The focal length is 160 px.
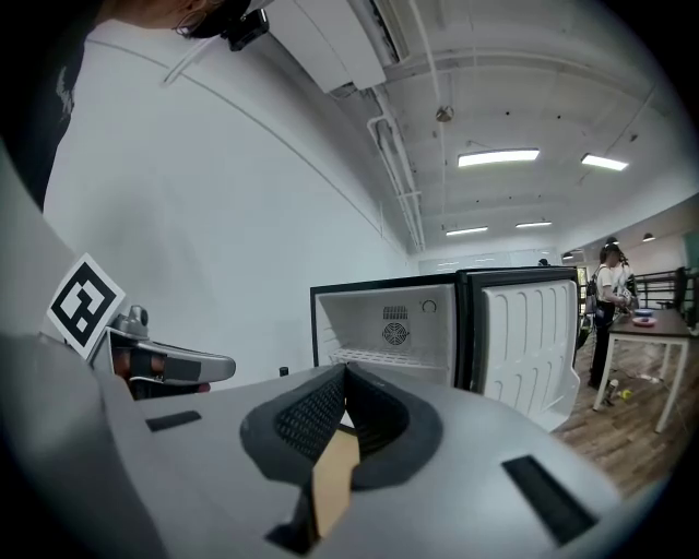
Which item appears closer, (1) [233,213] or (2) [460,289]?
(2) [460,289]

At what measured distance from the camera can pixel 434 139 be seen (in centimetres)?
191.2

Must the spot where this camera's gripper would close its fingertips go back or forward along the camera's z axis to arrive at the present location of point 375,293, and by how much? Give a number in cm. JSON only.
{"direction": "forward", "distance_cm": 27.6}

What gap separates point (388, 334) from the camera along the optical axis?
550 mm

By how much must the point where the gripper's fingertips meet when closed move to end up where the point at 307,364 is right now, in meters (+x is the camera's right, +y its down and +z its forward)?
(-0.219, 0.394, 0.702)

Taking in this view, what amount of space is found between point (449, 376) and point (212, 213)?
2.723 ft

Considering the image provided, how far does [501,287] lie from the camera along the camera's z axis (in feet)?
0.788

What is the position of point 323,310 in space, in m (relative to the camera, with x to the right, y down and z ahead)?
(-0.078, 0.092, 0.487)

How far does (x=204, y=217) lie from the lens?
16.85 inches

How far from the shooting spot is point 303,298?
0.837 m

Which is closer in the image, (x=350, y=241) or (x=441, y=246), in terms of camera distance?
(x=350, y=241)

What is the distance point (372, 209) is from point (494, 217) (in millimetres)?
4204

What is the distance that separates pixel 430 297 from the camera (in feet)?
1.612

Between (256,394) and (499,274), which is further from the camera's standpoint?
(499,274)

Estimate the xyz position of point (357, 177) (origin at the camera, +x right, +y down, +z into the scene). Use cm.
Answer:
(8.9, -117.5, 170.4)

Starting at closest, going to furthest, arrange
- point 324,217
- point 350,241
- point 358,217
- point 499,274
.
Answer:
point 499,274
point 324,217
point 350,241
point 358,217

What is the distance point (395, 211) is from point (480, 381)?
358.1 centimetres

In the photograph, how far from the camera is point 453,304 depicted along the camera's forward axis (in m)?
0.293

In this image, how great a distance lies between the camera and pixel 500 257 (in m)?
3.628

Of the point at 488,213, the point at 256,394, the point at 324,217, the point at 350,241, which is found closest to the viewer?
the point at 256,394

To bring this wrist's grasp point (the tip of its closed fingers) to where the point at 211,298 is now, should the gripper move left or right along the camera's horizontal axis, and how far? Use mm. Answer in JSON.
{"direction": "left", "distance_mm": 445}

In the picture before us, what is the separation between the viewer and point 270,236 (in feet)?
2.232

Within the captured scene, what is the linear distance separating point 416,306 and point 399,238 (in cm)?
335.8

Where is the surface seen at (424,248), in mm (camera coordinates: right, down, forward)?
(2267, -971, 4728)

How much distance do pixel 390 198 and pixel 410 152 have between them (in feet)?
2.968

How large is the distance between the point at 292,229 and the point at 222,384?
0.739m

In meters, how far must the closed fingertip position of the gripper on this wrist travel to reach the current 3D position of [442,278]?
0.287
